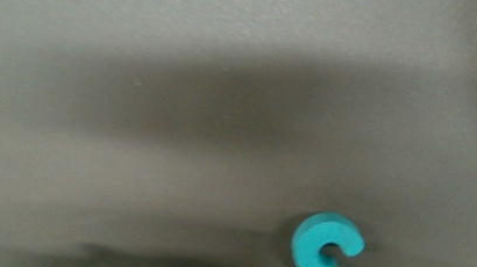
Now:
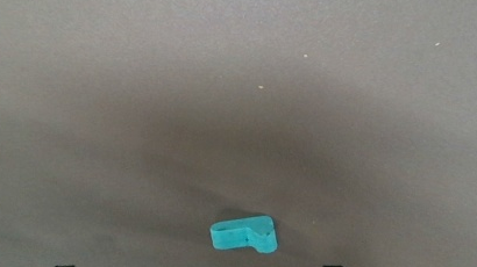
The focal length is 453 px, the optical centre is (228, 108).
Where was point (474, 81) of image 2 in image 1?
out of view
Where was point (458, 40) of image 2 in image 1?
out of view
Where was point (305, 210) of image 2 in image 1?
out of view
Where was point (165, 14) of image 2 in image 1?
out of view
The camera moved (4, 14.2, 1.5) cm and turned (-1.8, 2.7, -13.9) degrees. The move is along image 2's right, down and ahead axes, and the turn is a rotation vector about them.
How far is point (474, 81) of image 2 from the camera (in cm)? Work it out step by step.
Same point in image 1: out of view, so can't triangulate
Depth by eye ≈ 17.3 cm
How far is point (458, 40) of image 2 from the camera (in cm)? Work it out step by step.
Same point in image 1: out of view, so can't triangulate
Depth by eye ≈ 17.0 cm
